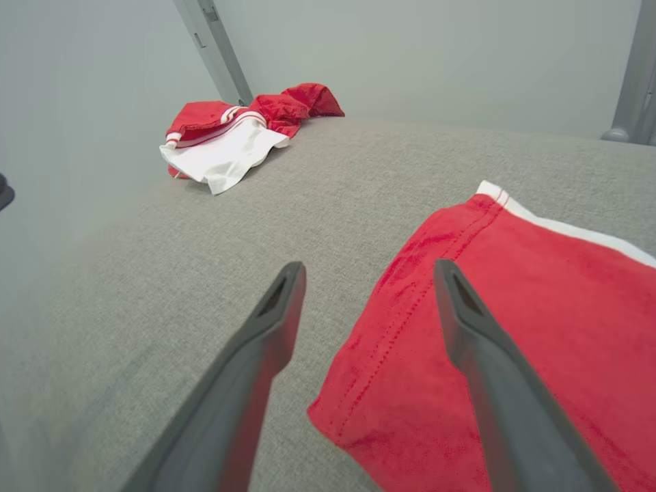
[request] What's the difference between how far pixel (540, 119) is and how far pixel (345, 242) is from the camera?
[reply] 0.300 m
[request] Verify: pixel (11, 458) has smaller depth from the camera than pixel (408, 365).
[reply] No
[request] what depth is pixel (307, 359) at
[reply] 0.202 m
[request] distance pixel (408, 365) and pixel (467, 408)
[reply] 0.025 m
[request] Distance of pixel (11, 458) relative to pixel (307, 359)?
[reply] 0.243 m
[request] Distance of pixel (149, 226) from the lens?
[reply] 0.391 m
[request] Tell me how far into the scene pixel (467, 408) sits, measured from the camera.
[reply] 0.110 m
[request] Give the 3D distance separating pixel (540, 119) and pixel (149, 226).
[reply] 0.634 m
